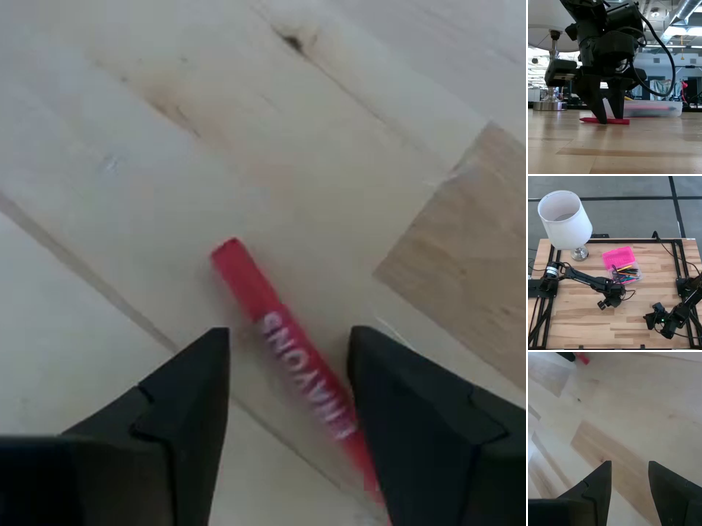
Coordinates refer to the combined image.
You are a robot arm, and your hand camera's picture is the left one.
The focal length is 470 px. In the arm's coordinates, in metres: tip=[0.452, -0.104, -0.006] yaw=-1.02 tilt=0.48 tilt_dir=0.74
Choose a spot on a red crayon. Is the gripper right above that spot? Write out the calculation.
Red crayon: at (269, 313)
Where the gripper would land: (293, 350)
Offset right in the picture ≈ -0.005 m
Offset up in the picture ≈ 0.009 m
Picture right, in the arm's axes = (cos(yaw), sin(yaw)) = (cos(-1.02), sin(-1.02)) = (0.523, -0.852)
Picture up, in the arm's axes = (-sin(yaw), cos(yaw)) = (0.852, 0.523)
Move = offset right × picture right + offset up × picture up = -0.005 × (0.523, -0.852) + 0.009 × (0.852, 0.523) = (0.005, 0.009) m
Goal = tip + move = (0.452, -0.104) + (0.005, 0.009) = (0.457, -0.095) m
Length of the move = √(0.005² + 0.009²) = 0.010 m
Lined up (within 0.02 m)? 0.010 < 0.02, so yes
